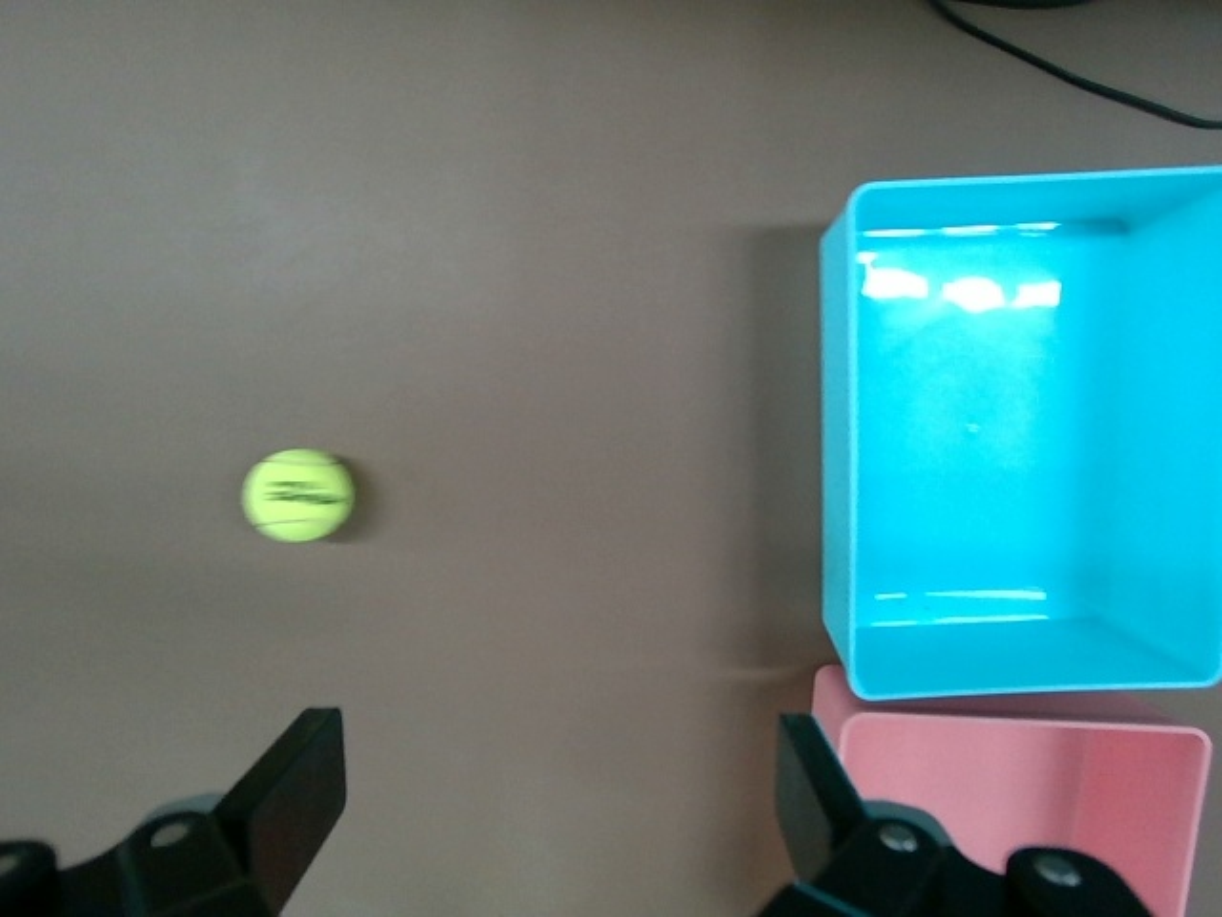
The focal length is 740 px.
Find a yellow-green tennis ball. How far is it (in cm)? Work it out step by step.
Pixel: (298, 491)
Edges: (243, 495), (354, 495)
Apparent size = 354 - 243 = 111 px
True size ≈ 7.5 cm
Depth = focal length × true size / apparent size = 740 × 7.5 / 111 = 50.0 cm
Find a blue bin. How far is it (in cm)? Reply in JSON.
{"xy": [1024, 325], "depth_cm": 53.5}
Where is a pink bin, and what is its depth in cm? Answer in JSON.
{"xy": [1096, 774], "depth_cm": 56.1}
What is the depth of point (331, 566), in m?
0.560
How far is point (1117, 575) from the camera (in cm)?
54.4
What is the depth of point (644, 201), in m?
0.527
